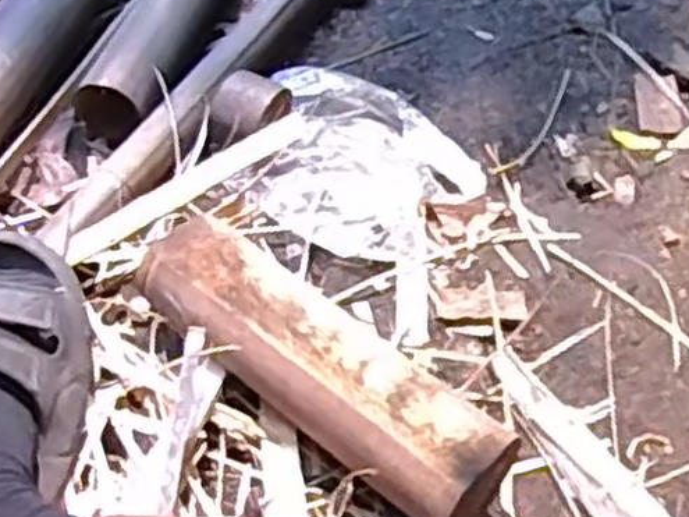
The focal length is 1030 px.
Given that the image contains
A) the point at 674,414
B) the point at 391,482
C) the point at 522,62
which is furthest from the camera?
the point at 522,62

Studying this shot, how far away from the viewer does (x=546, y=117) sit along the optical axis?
37.65 inches

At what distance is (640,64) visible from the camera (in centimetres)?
99.0

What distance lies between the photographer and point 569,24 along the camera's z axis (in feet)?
3.368

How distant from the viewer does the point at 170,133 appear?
33.31 inches

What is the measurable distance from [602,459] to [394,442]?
0.580 feet

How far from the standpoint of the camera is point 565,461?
746 millimetres

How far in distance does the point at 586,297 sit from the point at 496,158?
16.2 cm

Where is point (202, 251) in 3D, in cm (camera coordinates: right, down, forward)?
(-10.5, -0.5, 75.1)

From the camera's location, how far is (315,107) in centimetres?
91.2

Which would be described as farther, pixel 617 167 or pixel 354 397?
pixel 617 167

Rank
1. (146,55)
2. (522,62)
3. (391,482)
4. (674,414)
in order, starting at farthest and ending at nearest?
(522,62), (146,55), (674,414), (391,482)

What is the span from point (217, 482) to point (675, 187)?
473mm

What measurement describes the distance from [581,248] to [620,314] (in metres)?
0.067

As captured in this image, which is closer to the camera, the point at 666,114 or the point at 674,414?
the point at 674,414

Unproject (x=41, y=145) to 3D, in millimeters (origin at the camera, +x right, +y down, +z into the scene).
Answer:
(-269, -100, 892)

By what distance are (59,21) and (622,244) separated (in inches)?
20.73

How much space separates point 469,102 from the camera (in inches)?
37.92

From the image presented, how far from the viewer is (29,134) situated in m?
0.888

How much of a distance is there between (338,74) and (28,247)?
1.128 ft

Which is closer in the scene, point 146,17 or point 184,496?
point 184,496

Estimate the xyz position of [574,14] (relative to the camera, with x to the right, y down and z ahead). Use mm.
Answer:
(223, -239, 1036)

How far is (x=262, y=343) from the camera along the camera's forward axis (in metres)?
0.701
